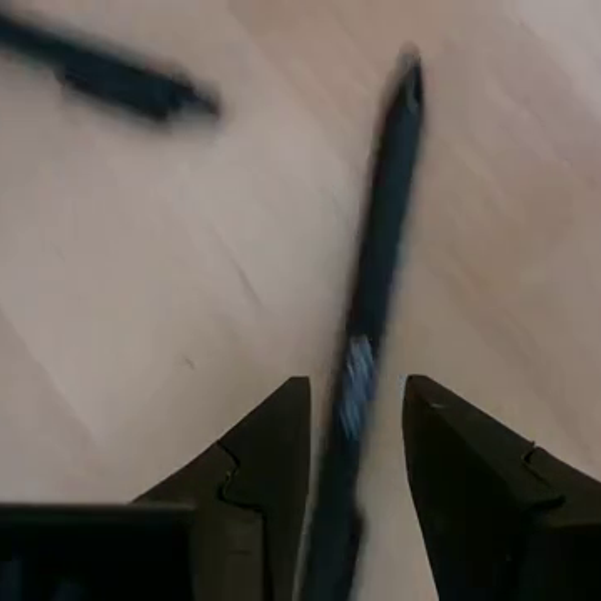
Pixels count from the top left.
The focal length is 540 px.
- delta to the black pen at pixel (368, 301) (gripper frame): Right 0.2 centimeters, up 1.6 centimeters and forward 1.3 centimeters
